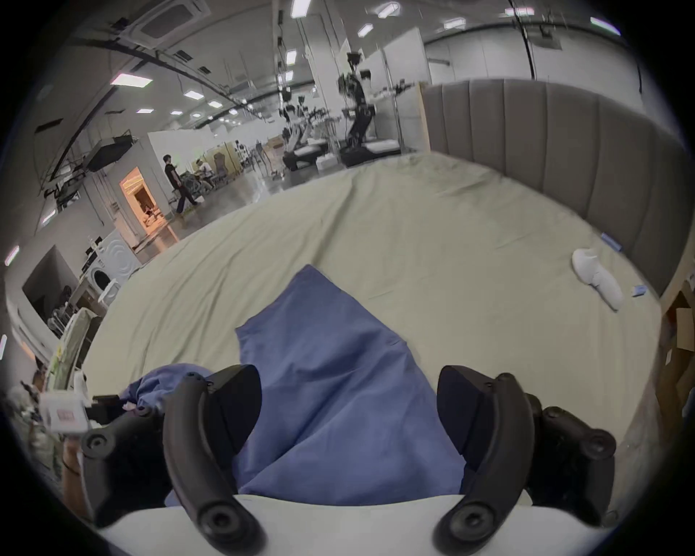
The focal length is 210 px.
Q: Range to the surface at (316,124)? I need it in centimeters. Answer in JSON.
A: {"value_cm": 278.3}
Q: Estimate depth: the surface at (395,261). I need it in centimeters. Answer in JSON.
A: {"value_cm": 33.0}
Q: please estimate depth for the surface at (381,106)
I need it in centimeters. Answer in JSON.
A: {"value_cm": 270.1}
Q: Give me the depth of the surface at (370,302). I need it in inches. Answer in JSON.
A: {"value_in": 11.1}
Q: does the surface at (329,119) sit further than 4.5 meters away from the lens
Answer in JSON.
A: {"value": false}
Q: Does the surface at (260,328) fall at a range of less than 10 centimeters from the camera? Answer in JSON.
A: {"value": false}
